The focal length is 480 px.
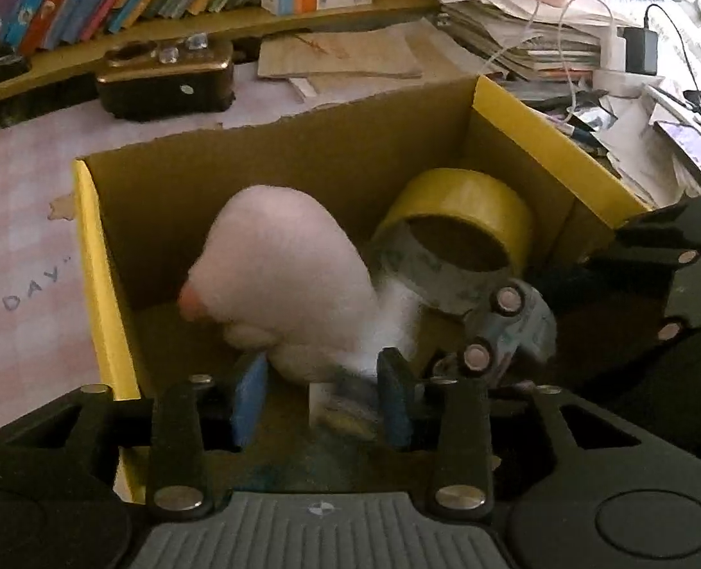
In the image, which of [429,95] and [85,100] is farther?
[85,100]

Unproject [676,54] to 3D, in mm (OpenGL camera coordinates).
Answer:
(951, 624, -1021)

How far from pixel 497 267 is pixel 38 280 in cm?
31.0

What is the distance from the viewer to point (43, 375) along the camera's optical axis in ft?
0.790

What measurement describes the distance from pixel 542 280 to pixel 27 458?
7.89 inches

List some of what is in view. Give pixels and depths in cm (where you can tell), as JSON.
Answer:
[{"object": "dark case", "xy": [167, 79], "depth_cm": 39.1}, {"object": "pink plush toy", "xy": [285, 287], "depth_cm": 20.7}, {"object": "cardboard box", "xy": [106, 268]}]

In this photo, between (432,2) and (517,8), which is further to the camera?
(432,2)

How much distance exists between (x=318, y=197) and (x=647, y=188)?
1.072ft

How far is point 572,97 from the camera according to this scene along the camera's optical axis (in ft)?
1.543

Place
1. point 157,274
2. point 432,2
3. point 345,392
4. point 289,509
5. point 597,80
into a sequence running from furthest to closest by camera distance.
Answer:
point 432,2
point 597,80
point 157,274
point 345,392
point 289,509

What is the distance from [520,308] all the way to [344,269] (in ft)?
0.269

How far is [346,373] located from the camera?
223 millimetres

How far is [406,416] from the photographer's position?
0.100 meters

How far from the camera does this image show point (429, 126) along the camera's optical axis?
0.906 ft

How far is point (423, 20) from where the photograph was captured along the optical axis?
60.4 centimetres

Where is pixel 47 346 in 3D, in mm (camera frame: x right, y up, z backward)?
(-186, -42, -254)

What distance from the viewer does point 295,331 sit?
0.216 m

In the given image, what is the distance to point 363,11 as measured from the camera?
0.563m
